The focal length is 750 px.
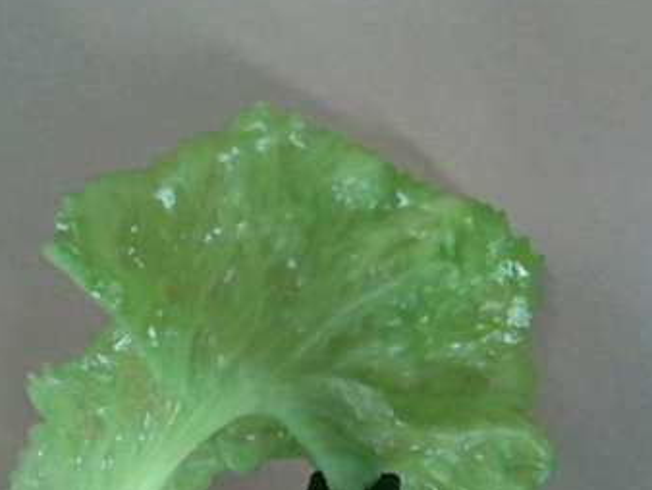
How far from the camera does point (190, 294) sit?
0.150 m

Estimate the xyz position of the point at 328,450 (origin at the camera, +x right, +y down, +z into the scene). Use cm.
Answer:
(0.1, 4.1, 14.9)

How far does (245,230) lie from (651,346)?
13.6cm

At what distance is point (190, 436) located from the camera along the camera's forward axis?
0.490ft

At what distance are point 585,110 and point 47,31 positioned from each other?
0.154m

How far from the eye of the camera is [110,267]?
0.149 m

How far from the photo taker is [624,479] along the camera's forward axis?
8.99 inches

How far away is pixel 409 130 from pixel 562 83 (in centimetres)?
4.5

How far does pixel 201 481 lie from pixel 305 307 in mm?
48

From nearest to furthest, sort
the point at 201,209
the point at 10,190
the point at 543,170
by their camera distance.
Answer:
1. the point at 201,209
2. the point at 543,170
3. the point at 10,190

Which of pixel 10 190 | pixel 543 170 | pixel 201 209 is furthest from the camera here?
pixel 10 190

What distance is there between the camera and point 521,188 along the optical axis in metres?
0.213

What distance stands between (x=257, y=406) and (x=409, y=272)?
0.041 metres

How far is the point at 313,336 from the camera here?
153 mm

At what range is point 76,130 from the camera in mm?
226

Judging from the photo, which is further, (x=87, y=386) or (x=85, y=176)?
(x=85, y=176)

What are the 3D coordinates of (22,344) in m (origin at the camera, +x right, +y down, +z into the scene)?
(-0.094, 0.031, 0.243)

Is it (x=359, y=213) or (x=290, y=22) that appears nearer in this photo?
(x=359, y=213)

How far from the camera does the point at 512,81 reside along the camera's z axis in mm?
207

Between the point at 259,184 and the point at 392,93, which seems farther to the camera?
the point at 392,93

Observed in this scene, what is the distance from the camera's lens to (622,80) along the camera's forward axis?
0.203 meters

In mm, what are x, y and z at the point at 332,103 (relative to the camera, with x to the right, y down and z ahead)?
(2, -40, 215)

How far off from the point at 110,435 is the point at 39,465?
17 millimetres
